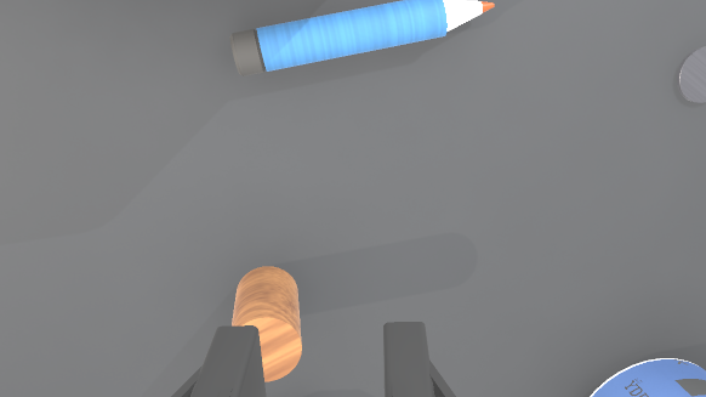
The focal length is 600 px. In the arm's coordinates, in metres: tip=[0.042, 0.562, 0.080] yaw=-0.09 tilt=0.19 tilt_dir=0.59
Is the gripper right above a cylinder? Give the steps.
Cylinder: pixel (272, 316)
Spot straight below the gripper: (300, 183)
Error right in the image ≈ -0.011 m
Error up in the image ≈ -0.030 m
Image right, in the arm's axes = (cos(yaw), sin(yaw)) = (cos(-0.09), sin(-0.09)) = (0.996, -0.090)
Image up, in the arm's axes = (-sin(yaw), cos(yaw)) = (0.090, 0.996)
Move = error right × image right + error up × image up = -0.011 × (0.996, -0.090) + (-0.030) × (0.090, 0.996) = (-0.014, -0.029) m
Goal = tip + move = (0.042, 0.562) + (-0.014, -0.029) = (0.028, 0.533) m
Length of the move = √((-0.014)² + (-0.029)²) = 0.032 m
Lined up (within 0.02 m)? 0.032 ≥ 0.02, so no
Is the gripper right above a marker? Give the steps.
Marker: pixel (349, 32)
Spot straight below the gripper: (300, 183)
Error right in the image ≈ 0.017 m
Error up in the image ≈ 0.052 m
Image right, in the arm's axes = (cos(yaw), sin(yaw)) = (cos(-0.09), sin(-0.09)) = (0.996, -0.090)
Image up, in the arm's axes = (-sin(yaw), cos(yaw)) = (0.090, 0.996)
Move = error right × image right + error up × image up = 0.017 × (0.996, -0.090) + 0.052 × (0.090, 0.996) = (0.022, 0.050) m
Goal = tip + move = (0.042, 0.562) + (0.022, 0.050) = (0.064, 0.612) m
Length of the move = √(0.022² + 0.050²) = 0.055 m
Lined up (within 0.02 m)? 0.055 ≥ 0.02, so no
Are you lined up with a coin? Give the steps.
Coin: pixel (702, 74)
Spot straight below the gripper: (300, 183)
Error right in the image ≈ 0.150 m
Error up in the image ≈ 0.034 m
Image right, in the arm's axes = (cos(yaw), sin(yaw)) = (cos(-0.09), sin(-0.09)) = (0.996, -0.090)
Image up, in the arm's axes = (-sin(yaw), cos(yaw)) = (0.090, 0.996)
Move = error right × image right + error up × image up = 0.150 × (0.996, -0.090) + 0.034 × (0.090, 0.996) = (0.152, 0.020) m
Goal = tip + move = (0.042, 0.562) + (0.152, 0.020) = (0.194, 0.582) m
Length of the move = √(0.152² + 0.020²) = 0.153 m
Lined up (within 0.02 m)? 0.153 ≥ 0.02, so no
